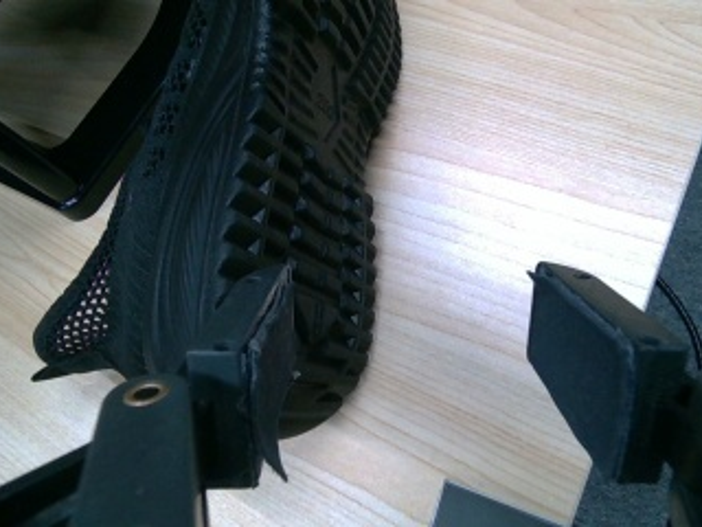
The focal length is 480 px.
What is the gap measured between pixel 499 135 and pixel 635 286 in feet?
0.294

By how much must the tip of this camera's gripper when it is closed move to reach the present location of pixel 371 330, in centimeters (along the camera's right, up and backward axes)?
(-0.5, -2.1, -8.6)

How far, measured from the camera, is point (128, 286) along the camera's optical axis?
6.25 inches

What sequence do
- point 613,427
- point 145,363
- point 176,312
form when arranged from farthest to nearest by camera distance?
1. point 145,363
2. point 176,312
3. point 613,427

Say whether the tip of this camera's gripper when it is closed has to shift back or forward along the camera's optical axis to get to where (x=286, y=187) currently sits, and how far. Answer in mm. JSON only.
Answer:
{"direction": "forward", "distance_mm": 35}

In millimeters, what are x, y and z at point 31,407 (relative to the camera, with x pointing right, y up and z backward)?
(-148, -67, -226)

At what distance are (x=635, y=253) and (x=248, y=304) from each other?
6.38 inches

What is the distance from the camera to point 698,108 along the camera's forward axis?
19.8 cm

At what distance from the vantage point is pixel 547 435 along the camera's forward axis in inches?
6.51

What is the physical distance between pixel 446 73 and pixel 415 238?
0.308 ft

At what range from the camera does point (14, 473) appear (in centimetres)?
21.5

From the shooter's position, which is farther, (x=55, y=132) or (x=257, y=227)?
(x=55, y=132)

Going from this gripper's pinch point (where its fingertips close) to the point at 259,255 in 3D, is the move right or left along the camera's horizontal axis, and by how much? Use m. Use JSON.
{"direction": "left", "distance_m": 0.039}

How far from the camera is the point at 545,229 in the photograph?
19.5cm

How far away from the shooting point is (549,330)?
93 millimetres

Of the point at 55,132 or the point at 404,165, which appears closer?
the point at 404,165

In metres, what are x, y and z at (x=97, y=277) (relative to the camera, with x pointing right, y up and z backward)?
(-0.098, -0.006, -0.188)

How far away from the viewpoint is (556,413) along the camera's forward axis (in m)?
0.167

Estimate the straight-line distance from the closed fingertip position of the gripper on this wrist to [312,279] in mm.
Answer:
52

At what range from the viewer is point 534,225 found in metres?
0.197

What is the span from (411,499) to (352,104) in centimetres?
15.5

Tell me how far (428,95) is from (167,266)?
160mm

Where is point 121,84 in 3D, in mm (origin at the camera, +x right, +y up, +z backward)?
(-134, 105, -285)

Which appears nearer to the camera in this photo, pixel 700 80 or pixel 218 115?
pixel 218 115

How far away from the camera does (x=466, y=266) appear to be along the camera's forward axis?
0.198m

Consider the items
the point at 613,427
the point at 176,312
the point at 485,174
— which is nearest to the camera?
the point at 613,427

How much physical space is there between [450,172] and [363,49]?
0.219ft
